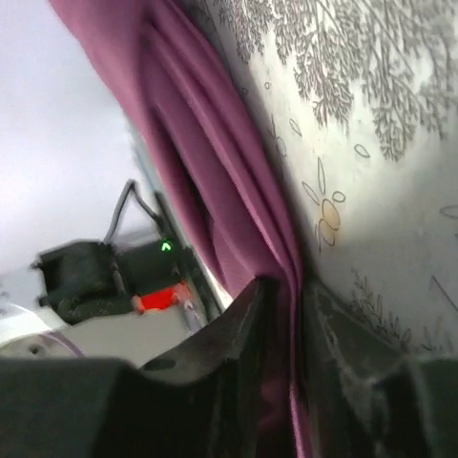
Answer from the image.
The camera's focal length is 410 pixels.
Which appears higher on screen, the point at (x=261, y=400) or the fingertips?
the fingertips
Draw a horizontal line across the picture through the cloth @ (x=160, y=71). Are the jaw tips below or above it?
below
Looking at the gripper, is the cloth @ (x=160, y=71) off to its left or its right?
left
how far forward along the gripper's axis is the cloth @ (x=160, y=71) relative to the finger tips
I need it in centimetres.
5.2 centimetres
